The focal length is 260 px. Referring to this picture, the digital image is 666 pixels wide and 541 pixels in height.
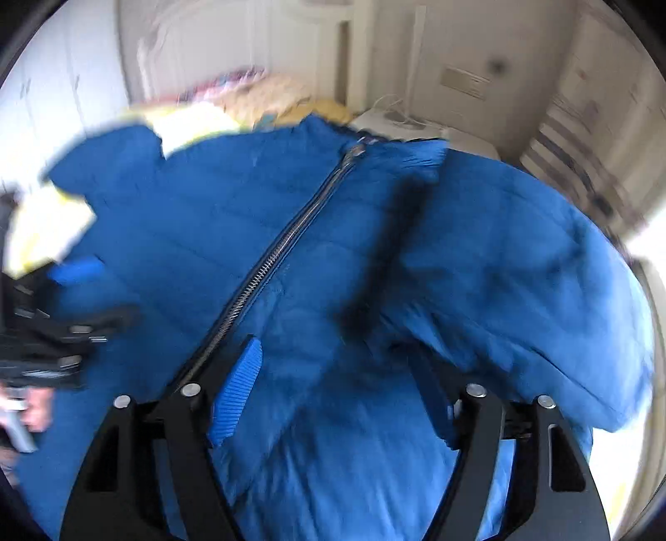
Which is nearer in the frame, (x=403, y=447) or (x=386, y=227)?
(x=403, y=447)

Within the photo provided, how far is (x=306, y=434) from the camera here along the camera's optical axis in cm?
9.7

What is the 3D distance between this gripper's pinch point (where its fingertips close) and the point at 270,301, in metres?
0.04

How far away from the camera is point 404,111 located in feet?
2.67

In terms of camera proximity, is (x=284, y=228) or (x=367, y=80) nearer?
(x=284, y=228)

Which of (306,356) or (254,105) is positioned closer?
(306,356)

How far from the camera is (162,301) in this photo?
14.0 centimetres

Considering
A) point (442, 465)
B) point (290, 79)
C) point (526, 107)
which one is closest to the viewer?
point (442, 465)

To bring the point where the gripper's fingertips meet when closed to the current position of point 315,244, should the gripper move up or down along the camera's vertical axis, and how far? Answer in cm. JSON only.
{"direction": "up", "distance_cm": 5.7}

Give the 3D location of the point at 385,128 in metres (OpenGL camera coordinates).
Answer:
(0.156, 0.463, -0.711)

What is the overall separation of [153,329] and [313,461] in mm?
118

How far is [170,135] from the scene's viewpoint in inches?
13.37

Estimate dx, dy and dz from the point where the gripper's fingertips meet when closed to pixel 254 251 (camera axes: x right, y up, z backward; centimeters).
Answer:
(-5.5, 5.2, -3.8)

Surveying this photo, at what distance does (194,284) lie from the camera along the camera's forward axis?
150 mm

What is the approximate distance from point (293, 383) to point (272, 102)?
935 millimetres

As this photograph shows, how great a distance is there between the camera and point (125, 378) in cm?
10.4

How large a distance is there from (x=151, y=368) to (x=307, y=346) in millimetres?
92

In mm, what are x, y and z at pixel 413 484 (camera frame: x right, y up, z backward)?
(34, -91, -81)

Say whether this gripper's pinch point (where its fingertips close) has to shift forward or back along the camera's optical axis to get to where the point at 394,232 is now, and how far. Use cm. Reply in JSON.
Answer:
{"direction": "forward", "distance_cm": 5.2}

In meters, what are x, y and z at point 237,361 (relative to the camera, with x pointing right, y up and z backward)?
(-0.036, -0.032, -0.086)

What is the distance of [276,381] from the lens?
0.11 metres

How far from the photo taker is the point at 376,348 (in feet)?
0.42

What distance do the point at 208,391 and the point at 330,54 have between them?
1097mm

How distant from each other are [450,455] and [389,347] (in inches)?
2.53

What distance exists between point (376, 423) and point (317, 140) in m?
0.28

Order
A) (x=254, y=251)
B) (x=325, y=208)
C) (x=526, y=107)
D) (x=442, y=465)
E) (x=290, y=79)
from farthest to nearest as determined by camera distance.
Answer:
(x=290, y=79) > (x=526, y=107) > (x=325, y=208) > (x=254, y=251) > (x=442, y=465)

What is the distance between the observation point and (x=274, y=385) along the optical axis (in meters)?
0.11
